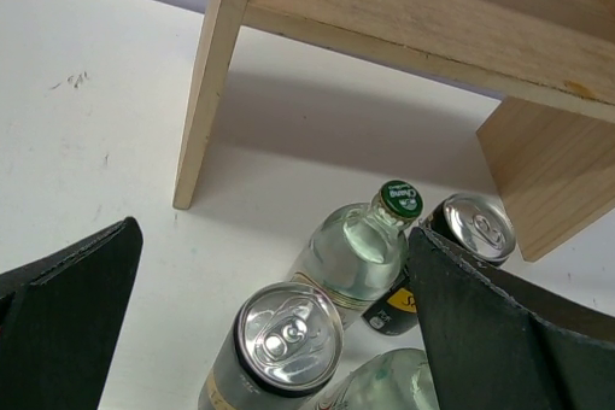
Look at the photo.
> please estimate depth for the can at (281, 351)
It's about 224 millimetres away.
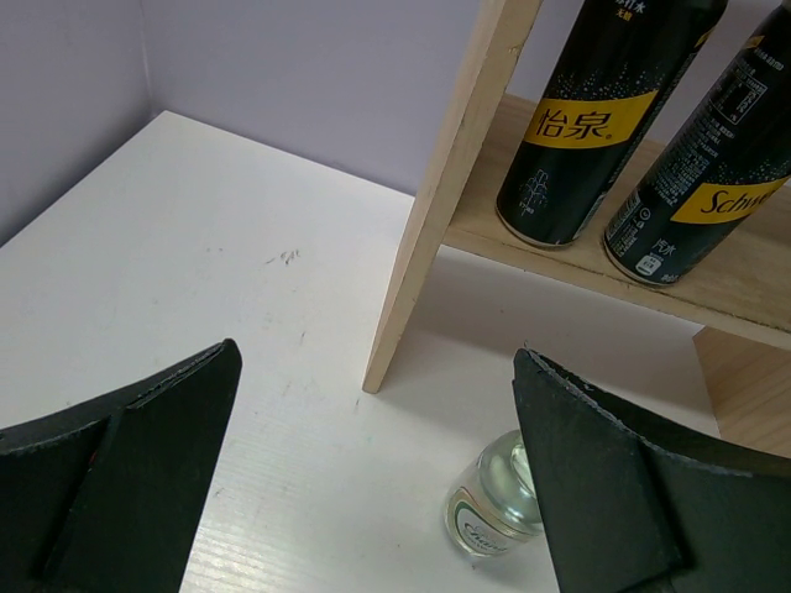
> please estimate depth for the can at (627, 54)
It's about 205 millimetres away.
